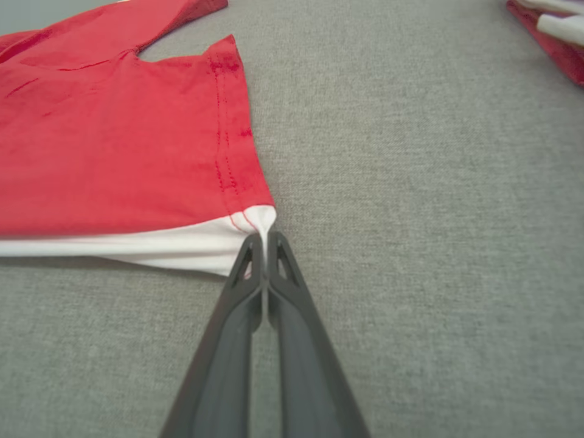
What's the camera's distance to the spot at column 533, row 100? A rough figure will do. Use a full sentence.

The spot at column 533, row 100 appears at a camera distance of 0.15 m.

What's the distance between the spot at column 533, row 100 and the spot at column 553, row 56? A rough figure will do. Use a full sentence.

The segment joining the spot at column 533, row 100 and the spot at column 553, row 56 has a length of 0.04 m.

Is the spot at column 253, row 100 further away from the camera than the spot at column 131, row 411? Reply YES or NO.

YES.

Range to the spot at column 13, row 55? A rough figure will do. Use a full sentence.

The distance between the lens and the spot at column 13, row 55 is 0.23 m.

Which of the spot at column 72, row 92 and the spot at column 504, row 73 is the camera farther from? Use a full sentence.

Of the pair the spot at column 72, row 92 and the spot at column 504, row 73, the one farther out is the spot at column 72, row 92.

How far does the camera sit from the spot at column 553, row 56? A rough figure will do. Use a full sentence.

The distance from the camera to the spot at column 553, row 56 comes out to 0.17 m.

